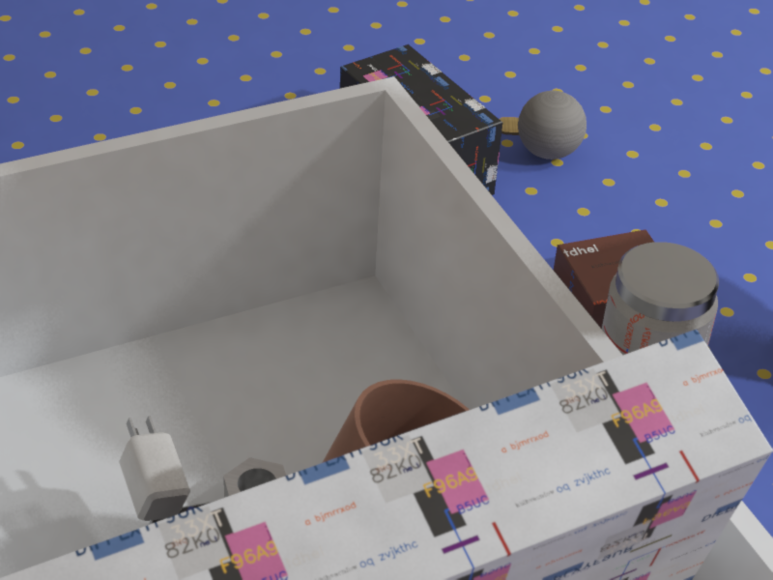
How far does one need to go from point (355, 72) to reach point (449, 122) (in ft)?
0.32

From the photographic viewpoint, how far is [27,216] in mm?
959

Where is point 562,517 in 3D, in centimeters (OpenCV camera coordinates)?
(6.7, 8.6, 56.8)

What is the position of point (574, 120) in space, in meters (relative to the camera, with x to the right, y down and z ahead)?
(0.153, -0.138, 1.223)

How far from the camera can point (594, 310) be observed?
108.3 centimetres

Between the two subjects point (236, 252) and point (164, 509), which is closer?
point (164, 509)

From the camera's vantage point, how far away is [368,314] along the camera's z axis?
110.0cm

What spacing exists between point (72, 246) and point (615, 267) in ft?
1.29

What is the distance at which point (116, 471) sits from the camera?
97.6 centimetres

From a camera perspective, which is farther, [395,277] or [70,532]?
[395,277]

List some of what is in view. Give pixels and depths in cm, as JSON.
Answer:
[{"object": "charger", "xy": [154, 474], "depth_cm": 88.7}]

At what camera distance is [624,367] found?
1.991 ft

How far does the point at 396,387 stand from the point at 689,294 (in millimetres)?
218

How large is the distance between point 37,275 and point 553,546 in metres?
0.52

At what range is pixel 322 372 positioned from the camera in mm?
1052

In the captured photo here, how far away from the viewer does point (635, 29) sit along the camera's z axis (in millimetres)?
1421

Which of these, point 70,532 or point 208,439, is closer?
point 70,532

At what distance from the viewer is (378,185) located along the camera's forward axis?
1.07m
